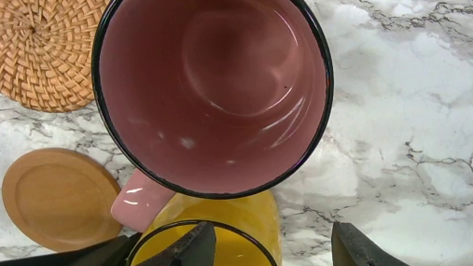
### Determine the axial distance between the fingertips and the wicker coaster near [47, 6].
5.9 in

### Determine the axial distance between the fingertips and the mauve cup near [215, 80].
4.7 in

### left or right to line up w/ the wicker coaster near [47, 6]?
Left

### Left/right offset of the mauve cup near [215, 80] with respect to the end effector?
1.5 in left

